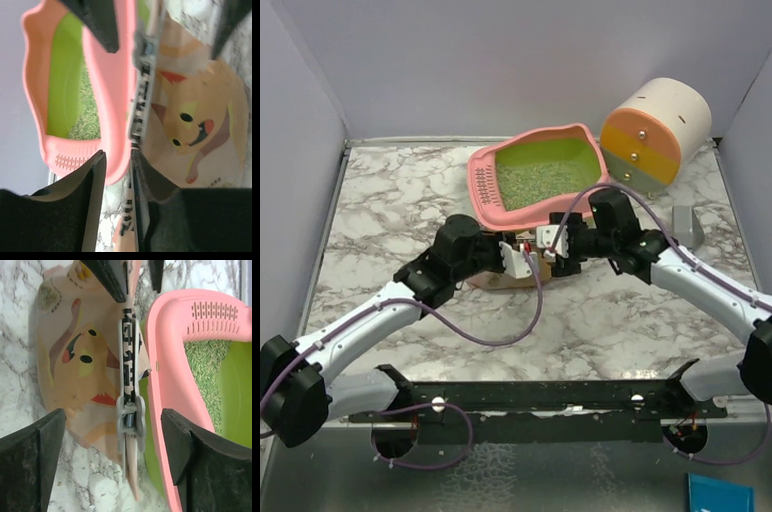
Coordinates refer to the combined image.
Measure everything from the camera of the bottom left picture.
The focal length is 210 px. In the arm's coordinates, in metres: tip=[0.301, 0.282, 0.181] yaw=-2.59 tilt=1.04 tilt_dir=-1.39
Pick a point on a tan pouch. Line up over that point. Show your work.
Tan pouch: at (77, 365)
Where the gripper would land: (113, 412)
Offset right in the image ≈ -0.008 m
Offset up in the image ≈ 0.041 m
Image right, in the arm's axes = (cos(yaw), sin(yaw)) = (cos(-2.59), sin(-2.59)) = (-0.852, -0.524)
Image up, in the arm's axes = (-sin(yaw), cos(yaw)) = (0.524, -0.852)
Move = offset right × image right + offset up × image up = -0.008 × (-0.852, -0.524) + 0.041 × (0.524, -0.852) = (0.028, -0.031) m
Target = tip + move = (0.301, 0.282) + (0.028, -0.031) = (0.329, 0.251) m
Distance to move = √(0.028² + (-0.031)²) = 0.042 m
Lined up before the move (within 0.02 m)? 0.042 ≥ 0.02, so no
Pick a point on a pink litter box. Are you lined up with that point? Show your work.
Pink litter box: at (163, 365)
Where the gripper would land: (113, 412)
Offset right in the image ≈ 0.113 m
Offset up in the image ≈ 0.052 m
Image right, in the arm's axes = (cos(yaw), sin(yaw)) = (cos(-2.59), sin(-2.59)) = (-0.852, -0.524)
Image up, in the arm's axes = (-sin(yaw), cos(yaw)) = (0.524, -0.852)
Move = offset right × image right + offset up × image up = 0.113 × (-0.852, -0.524) + 0.052 × (0.524, -0.852) = (-0.069, -0.104) m
Target = tip + move = (0.301, 0.282) + (-0.069, -0.104) = (0.232, 0.178) m
Distance to move = √((-0.069)² + (-0.104)²) = 0.125 m
Lined up (within 0.02 m)? 0.125 ≥ 0.02, so no
